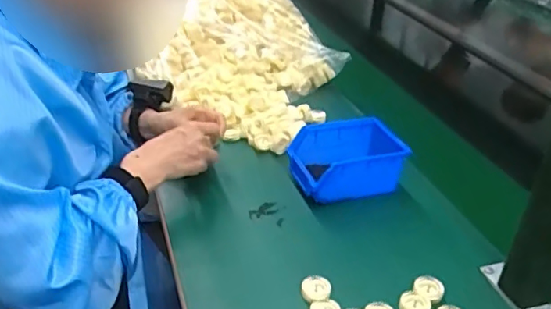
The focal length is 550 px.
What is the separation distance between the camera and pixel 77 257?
0.573 metres

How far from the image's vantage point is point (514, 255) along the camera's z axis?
61.4cm

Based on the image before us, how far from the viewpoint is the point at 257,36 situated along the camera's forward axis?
1.102 m

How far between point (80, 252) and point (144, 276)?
11.62 inches

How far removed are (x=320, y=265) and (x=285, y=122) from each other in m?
0.325

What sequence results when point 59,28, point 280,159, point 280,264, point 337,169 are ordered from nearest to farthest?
point 280,264 → point 337,169 → point 280,159 → point 59,28

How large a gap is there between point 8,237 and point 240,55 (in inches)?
23.86

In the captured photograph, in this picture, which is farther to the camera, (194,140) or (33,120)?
(194,140)

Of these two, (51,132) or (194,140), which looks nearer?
(51,132)

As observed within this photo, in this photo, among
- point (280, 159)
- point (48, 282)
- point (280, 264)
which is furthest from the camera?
point (280, 159)

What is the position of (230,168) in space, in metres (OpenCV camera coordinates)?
(-0.068, 0.022, 0.837)

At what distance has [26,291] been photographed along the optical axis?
557 mm

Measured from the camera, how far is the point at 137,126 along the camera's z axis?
0.872 metres

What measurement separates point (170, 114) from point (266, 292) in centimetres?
34.4

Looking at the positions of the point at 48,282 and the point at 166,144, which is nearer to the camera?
the point at 48,282

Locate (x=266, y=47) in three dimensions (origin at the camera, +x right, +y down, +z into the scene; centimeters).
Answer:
(-1.7, -20.5, 106.3)

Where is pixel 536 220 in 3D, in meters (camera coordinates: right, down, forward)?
(0.273, 0.069, 0.590)

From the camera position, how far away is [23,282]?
0.555 metres

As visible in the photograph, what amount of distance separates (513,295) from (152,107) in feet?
1.892

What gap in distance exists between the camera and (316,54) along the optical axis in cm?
106.8

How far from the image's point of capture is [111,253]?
632 millimetres

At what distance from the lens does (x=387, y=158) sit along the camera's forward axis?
75.2 centimetres

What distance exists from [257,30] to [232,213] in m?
0.516
